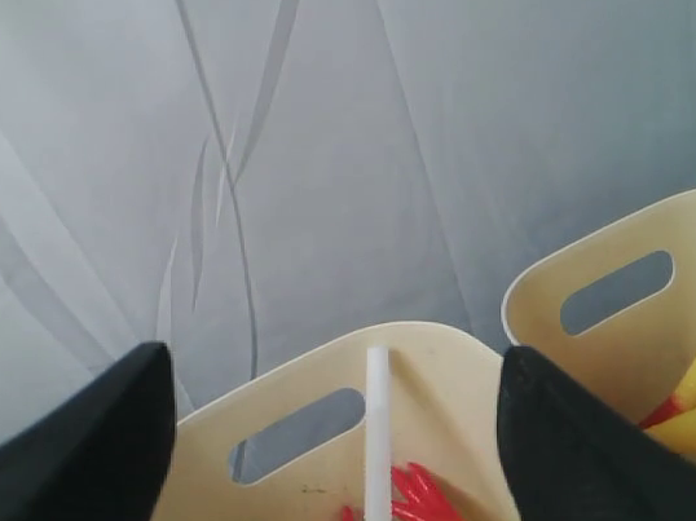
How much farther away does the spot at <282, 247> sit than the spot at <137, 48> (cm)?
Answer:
10 cm
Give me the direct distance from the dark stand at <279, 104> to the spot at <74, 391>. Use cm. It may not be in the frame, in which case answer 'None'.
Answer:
None
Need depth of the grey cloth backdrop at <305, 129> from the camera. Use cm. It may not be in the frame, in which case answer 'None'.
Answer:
45 cm
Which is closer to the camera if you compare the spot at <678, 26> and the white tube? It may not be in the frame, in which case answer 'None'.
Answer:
the white tube
